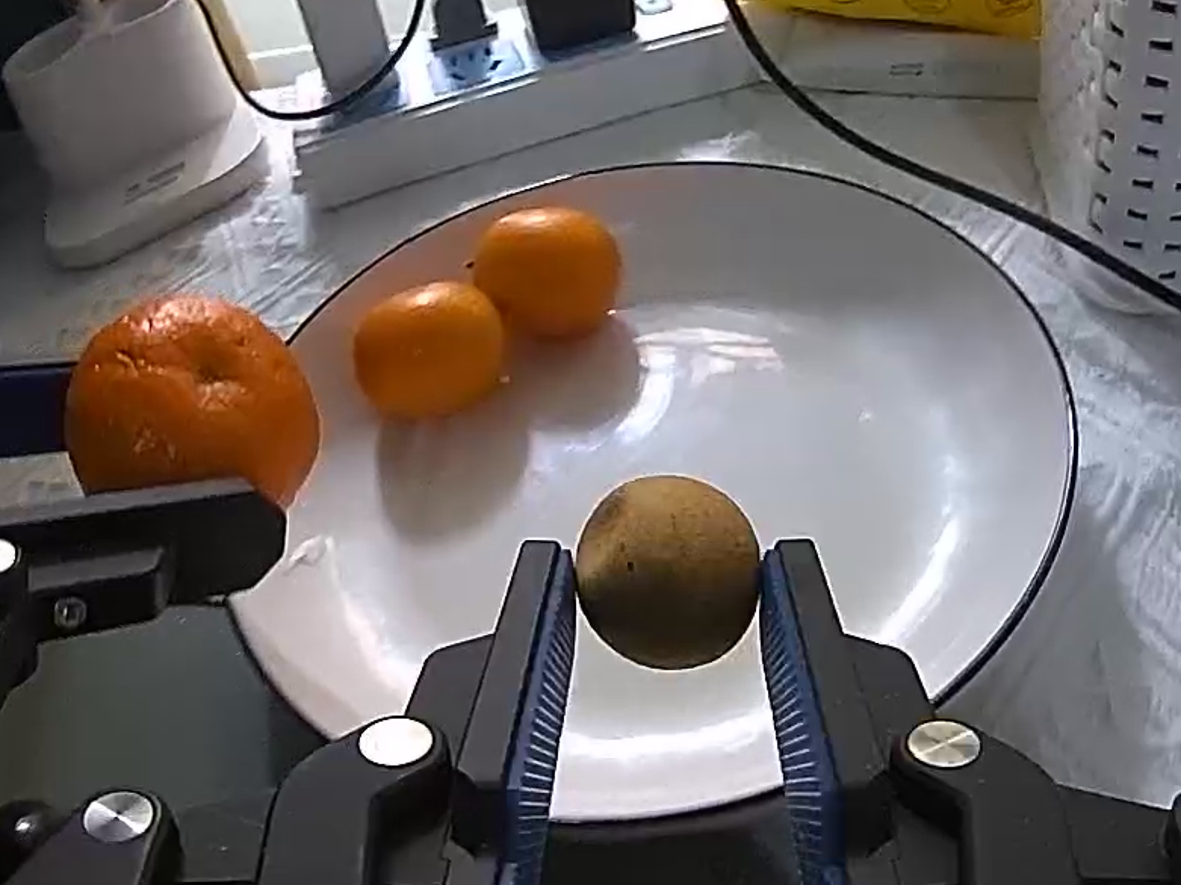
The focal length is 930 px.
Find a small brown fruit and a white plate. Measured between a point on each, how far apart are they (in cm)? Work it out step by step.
Small brown fruit: at (672, 551), depth ~ 11.3 cm
White plate: at (806, 347), depth ~ 22.2 cm
Offset in the image plane ~ 4.0 cm
Depth offset = 22.2 - 11.3 = 10.9 cm
Distance = sqrt(offset in the image plane**2 + depth offset**2) = sqrt(4.0**2 + 10.9**2) = 11.6 cm
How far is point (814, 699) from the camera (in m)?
0.086
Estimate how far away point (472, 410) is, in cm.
22.1
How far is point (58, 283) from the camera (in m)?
0.306
